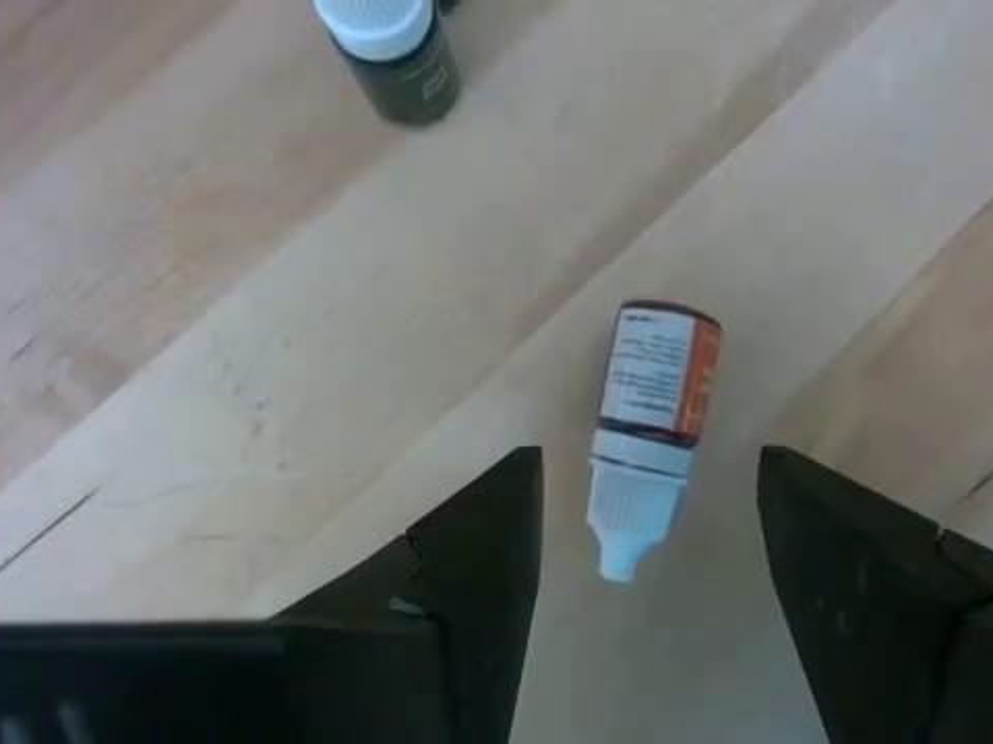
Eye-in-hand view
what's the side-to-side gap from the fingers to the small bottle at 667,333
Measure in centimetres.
Measured sideways from the fingers, the position of the small bottle at 667,333 is 0.1 centimetres right.
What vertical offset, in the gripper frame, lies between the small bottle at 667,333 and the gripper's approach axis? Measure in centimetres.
The vertical component of the small bottle at 667,333's offset from the gripper axis, in the wrist image, is 2.1 centimetres up.
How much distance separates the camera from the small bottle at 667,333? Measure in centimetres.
The distance between the lens and the small bottle at 667,333 is 11.6 centimetres.
